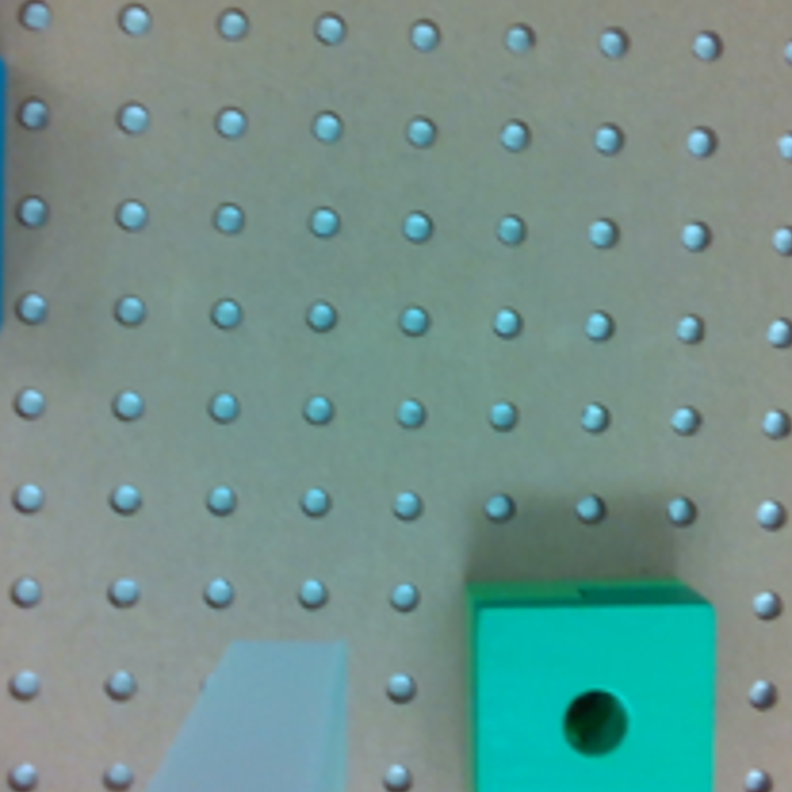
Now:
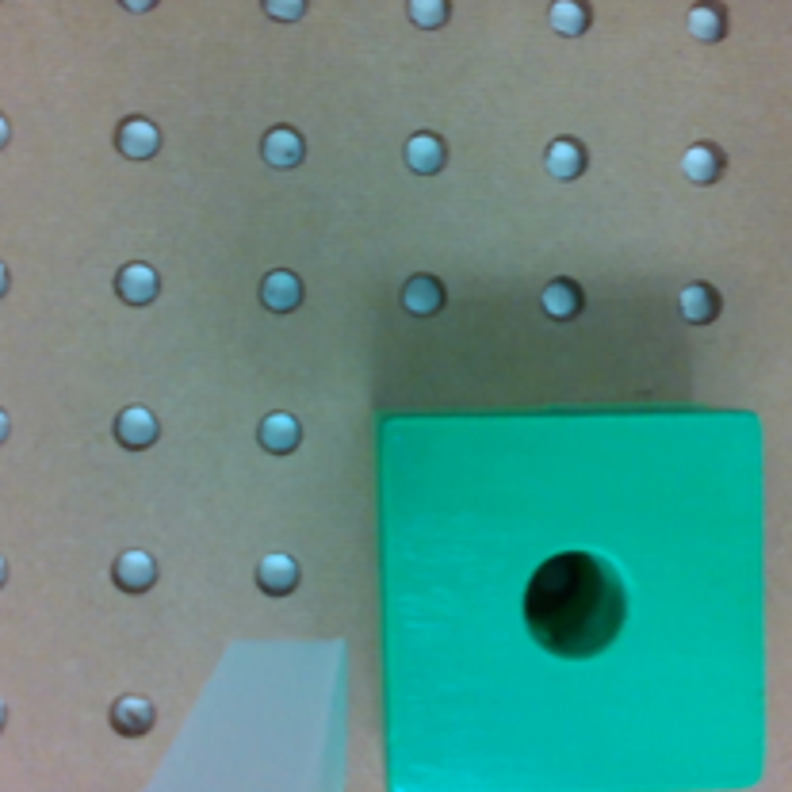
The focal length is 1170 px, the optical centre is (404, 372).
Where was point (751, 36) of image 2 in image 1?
[719, 339]
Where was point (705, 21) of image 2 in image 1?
[689, 326]
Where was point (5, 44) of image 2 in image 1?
[234, 352]
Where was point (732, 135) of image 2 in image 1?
[705, 403]
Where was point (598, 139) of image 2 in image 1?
[617, 406]
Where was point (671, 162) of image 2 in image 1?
[665, 421]
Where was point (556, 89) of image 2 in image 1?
[589, 375]
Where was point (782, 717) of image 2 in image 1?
[730, 784]
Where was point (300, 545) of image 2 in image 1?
[415, 669]
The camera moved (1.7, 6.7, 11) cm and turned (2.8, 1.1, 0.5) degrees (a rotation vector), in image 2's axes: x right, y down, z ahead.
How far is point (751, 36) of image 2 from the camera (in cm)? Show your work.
Match in image 1: (719, 339)
Lens distortion: small
Corrected for the turn = (719, 339) rotated by (-2.8, -1.1, -0.5) degrees = (695, 394)
Shift in y = 394 − 36 = 358 px
Pixels from centre = 394 − 372 = 22 px
Depth = (focal length × move down − pixels from centre × move ahead) / shift = (1170 × 6.7 − 22 × 11) / 358 = (7839 − 242) / 358 = 7597 / 358 = 21.2 cm
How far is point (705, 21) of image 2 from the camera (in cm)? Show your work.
Match in image 1: (689, 326)
Lens distortion: small
Corrected for the turn = (689, 326) rotated by (-2.8, -1.1, -0.5) degrees = (665, 381)
Shift in y = 381 − 21 = 360 px
Pixels from centre = 381 − 372 = 9 px
Depth = (focal length × move down − pixels from centre × move ahead) / shift = (1170 × 6.7 − 9 × 11) / 360 = (7839 − 99) / 360 = 7740 / 360 = 21.5 cm
